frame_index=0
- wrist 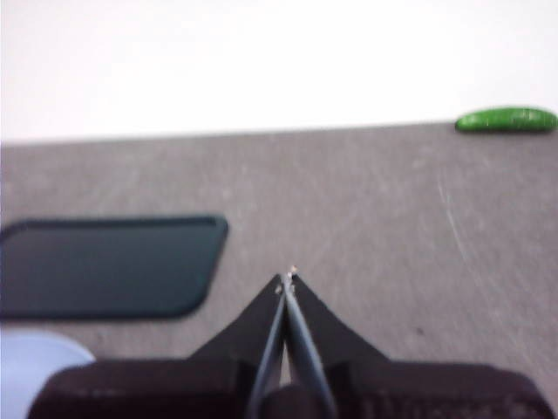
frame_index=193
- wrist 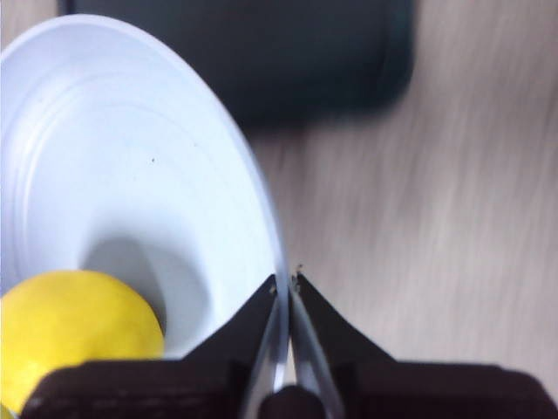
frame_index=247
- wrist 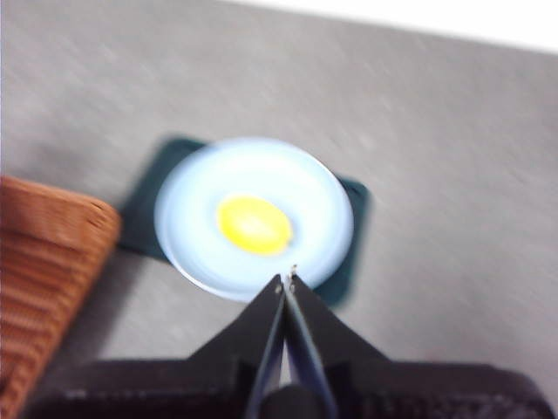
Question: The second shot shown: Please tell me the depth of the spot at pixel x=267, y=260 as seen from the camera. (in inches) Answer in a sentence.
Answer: In camera coordinates, the spot at pixel x=267, y=260 has a depth of 5.7 in.

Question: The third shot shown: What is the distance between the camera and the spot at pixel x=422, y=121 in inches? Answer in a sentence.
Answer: The spot at pixel x=422, y=121 is at a depth of 21.4 in.

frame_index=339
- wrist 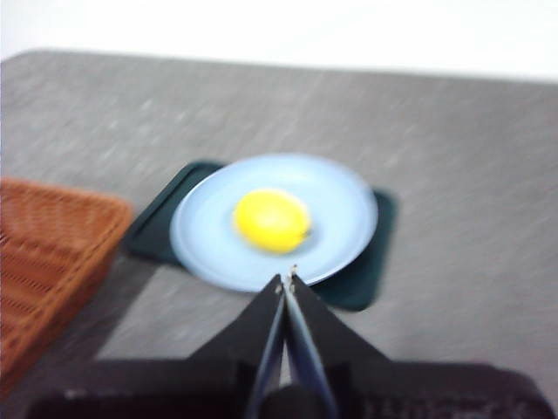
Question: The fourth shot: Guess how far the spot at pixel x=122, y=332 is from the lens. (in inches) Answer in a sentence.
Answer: The spot at pixel x=122, y=332 lies at roughly 13.3 in from the camera.

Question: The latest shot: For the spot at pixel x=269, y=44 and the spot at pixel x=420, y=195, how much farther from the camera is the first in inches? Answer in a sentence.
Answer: The camera's distance to the spot at pixel x=269, y=44 is greater than its distance to the spot at pixel x=420, y=195 by 11.6 in.

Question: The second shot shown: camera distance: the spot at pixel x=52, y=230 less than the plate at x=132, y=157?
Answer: no

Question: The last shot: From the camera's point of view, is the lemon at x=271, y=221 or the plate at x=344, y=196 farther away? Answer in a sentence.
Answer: Between the plate at x=344, y=196 and the lemon at x=271, y=221, the more distant from the lens is the plate.

